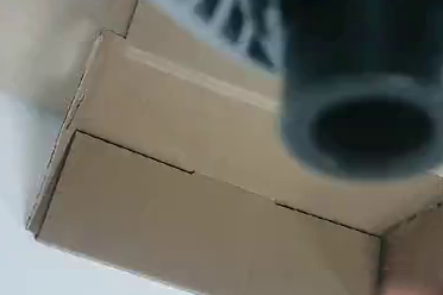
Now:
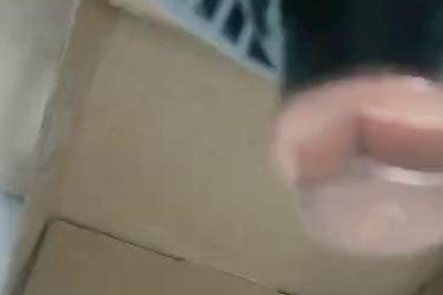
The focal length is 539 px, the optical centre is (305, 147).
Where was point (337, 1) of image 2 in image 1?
on the gripper
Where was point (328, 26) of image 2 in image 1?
on the gripper
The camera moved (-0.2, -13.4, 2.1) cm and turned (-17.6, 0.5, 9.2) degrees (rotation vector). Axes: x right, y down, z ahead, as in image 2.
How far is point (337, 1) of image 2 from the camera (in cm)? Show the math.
In image 1: it moves with the camera, so can't triangulate
Depth by eye ≈ 10.1 cm
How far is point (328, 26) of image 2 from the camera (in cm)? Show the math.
In image 1: it moves with the camera, so can't triangulate
Depth by eye ≈ 10.0 cm
